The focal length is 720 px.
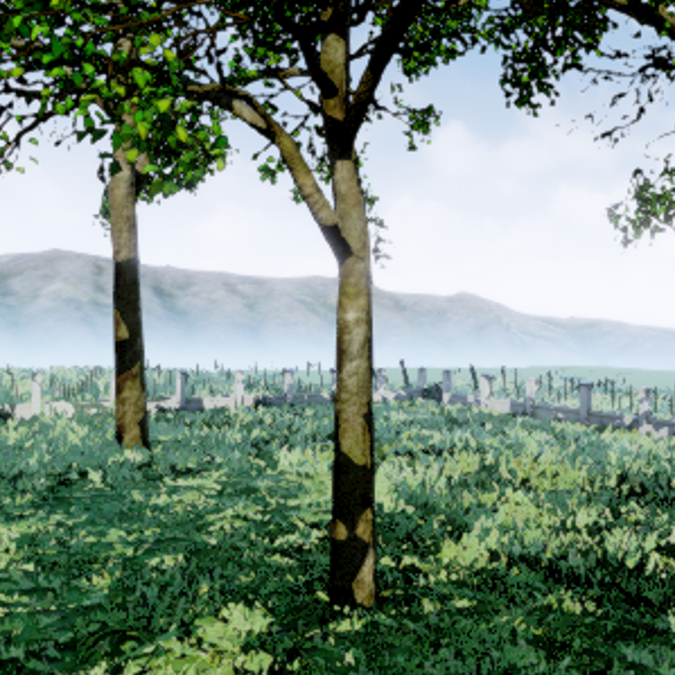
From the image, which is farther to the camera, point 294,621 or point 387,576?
point 387,576

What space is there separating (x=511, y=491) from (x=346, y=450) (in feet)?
27.3

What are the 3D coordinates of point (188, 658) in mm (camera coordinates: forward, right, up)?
(10275, -2000, -4391)

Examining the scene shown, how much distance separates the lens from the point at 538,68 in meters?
14.7

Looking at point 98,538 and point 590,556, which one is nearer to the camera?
point 590,556

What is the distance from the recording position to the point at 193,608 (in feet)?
38.3

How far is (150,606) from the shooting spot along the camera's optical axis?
12106mm

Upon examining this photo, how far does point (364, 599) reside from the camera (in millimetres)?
12053

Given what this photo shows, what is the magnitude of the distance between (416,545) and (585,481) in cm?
765

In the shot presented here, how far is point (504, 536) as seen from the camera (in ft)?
53.4

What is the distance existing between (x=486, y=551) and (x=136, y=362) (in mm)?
15312

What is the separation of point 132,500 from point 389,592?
875 cm

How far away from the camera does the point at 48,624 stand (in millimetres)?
11432

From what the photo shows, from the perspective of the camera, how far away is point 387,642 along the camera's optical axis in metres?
10.8

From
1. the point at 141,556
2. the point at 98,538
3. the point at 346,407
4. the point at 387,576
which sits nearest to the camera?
the point at 346,407

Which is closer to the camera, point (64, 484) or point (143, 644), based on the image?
point (143, 644)

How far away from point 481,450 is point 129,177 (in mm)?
15379

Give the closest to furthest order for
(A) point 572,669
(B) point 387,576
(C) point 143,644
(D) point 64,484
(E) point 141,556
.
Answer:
(A) point 572,669, (C) point 143,644, (B) point 387,576, (E) point 141,556, (D) point 64,484

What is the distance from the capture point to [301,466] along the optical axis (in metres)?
23.1

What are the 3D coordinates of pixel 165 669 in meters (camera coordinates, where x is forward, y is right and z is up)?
(9.97, -2.23, -4.40)

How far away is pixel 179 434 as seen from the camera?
27.9 metres

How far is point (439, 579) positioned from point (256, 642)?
4116 mm

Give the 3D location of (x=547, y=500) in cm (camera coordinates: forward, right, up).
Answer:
(1870, 555, -423)
